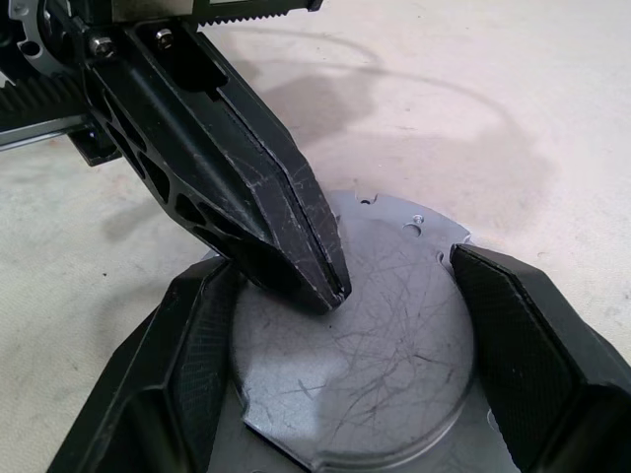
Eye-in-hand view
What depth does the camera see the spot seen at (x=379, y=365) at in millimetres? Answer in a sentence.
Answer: It's about 83 mm away.
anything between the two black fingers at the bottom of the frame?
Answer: yes, a scratched grey metal disc
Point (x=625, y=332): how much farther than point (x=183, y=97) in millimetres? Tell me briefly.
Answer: Estimated 32 mm.
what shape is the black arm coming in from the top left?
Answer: long, tapering to a narrow tip
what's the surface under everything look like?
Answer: pale off-white, slightly marked surface
